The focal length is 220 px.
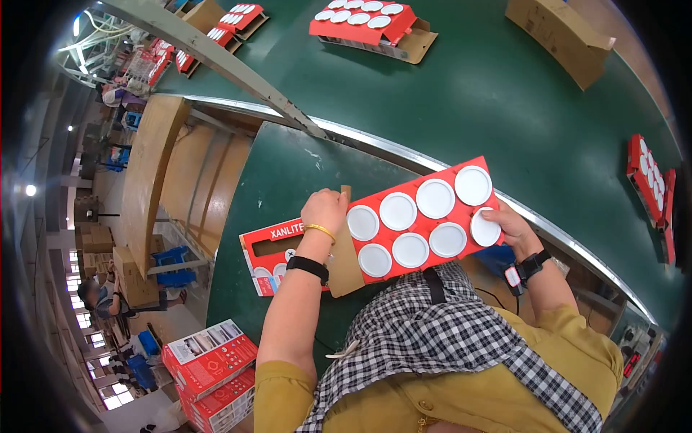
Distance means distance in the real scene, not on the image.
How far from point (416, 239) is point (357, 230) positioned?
0.400 ft

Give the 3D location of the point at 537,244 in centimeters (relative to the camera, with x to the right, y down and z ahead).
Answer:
(35.2, 5.2, 31.1)

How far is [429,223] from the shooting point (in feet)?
1.316

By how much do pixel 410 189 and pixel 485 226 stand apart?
16.1cm

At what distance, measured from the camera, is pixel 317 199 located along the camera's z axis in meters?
0.398

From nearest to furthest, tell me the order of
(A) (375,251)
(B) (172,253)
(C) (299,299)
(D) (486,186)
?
(C) (299,299)
(D) (486,186)
(A) (375,251)
(B) (172,253)

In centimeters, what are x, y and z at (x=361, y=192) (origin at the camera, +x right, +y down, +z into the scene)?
(1.9, -6.1, 54.6)

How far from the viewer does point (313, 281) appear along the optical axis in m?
0.322

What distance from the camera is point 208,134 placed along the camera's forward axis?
1630mm

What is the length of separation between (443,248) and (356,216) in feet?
0.611

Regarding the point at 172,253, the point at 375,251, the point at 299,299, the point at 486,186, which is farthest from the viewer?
the point at 172,253

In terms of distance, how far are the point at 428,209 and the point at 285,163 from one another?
1.399 ft

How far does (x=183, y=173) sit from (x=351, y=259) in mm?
2393

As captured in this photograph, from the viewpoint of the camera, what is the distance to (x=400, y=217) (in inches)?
16.58

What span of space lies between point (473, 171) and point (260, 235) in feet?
1.644

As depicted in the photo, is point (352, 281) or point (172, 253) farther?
point (172, 253)

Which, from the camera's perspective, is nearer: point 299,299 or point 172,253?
point 299,299

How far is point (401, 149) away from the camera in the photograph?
544 mm

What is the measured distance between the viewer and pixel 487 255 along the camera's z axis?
89.5 cm

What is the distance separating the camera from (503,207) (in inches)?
14.31

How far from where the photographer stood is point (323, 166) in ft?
1.877

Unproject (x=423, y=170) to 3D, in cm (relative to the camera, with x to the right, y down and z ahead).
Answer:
(17.2, -11.4, 51.8)
